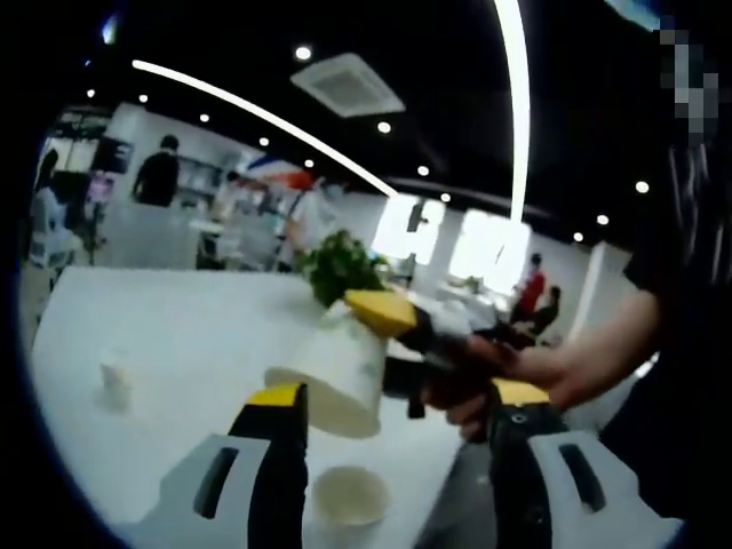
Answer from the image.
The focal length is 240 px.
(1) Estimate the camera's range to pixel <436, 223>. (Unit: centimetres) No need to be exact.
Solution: The depth of pixel <436, 223> is 541 cm.
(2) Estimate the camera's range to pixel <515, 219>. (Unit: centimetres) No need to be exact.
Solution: The depth of pixel <515, 219> is 464 cm.
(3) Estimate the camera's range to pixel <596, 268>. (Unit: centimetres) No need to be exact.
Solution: The depth of pixel <596, 268> is 370 cm.
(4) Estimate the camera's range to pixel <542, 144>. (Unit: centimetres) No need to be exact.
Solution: The depth of pixel <542, 144> is 232 cm.
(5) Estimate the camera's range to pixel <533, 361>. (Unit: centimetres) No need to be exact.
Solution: The depth of pixel <533, 361> is 19 cm.
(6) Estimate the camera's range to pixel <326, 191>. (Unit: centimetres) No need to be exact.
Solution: The depth of pixel <326, 191> is 159 cm.
